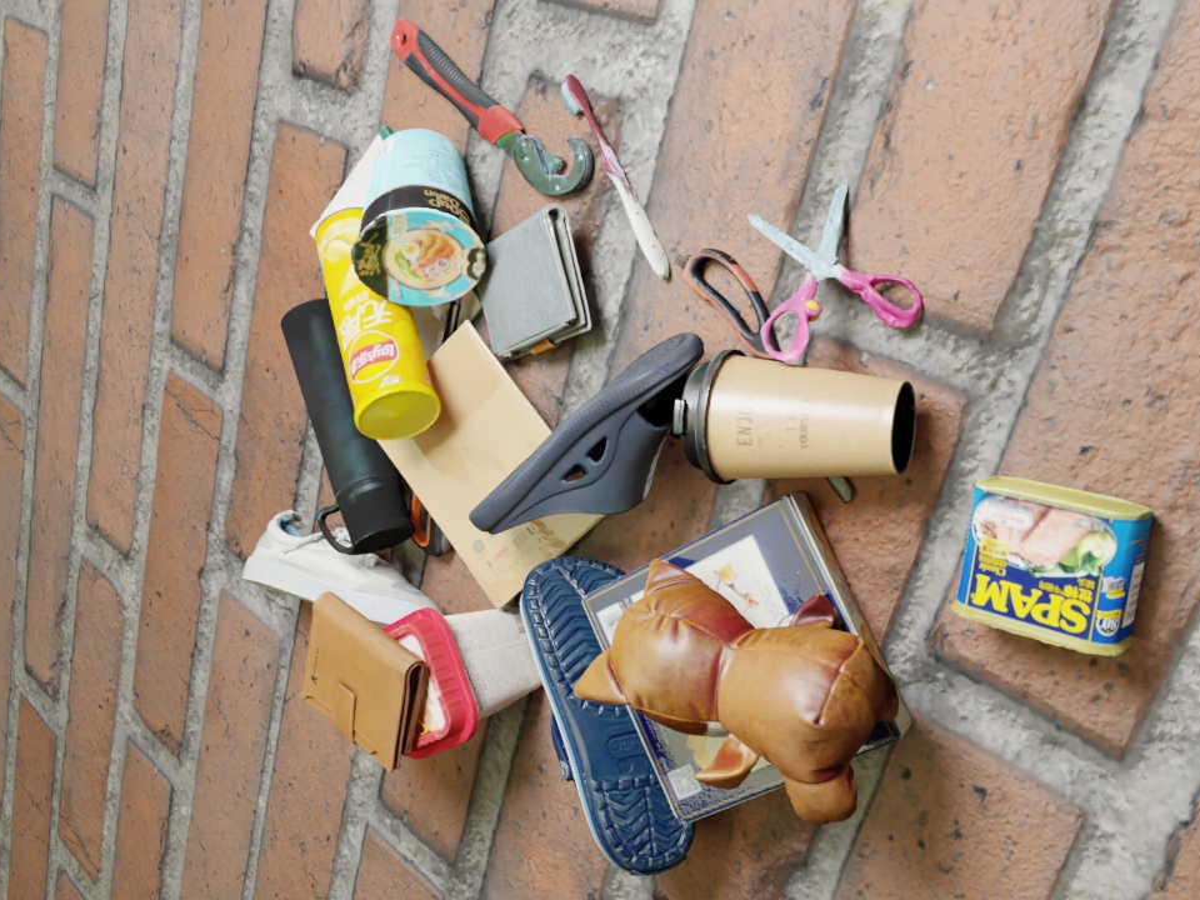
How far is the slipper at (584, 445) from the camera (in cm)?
86.8
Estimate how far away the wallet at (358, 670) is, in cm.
96.4
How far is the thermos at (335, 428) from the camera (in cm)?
108.9
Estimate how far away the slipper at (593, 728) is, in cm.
90.9
